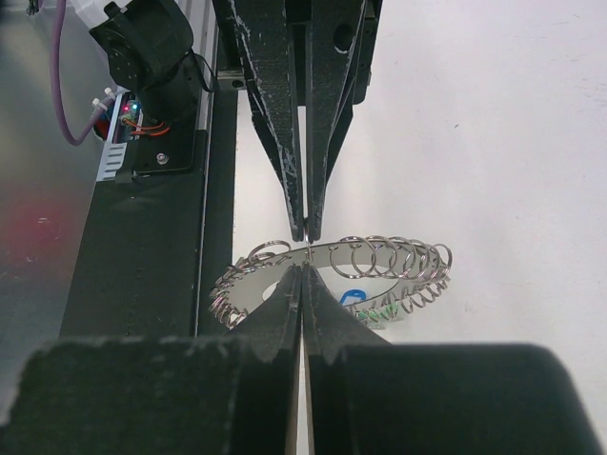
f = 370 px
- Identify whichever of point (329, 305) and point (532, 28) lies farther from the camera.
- Point (532, 28).
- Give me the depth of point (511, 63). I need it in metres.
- 0.497 m.
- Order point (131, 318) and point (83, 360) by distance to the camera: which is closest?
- Point (83, 360).
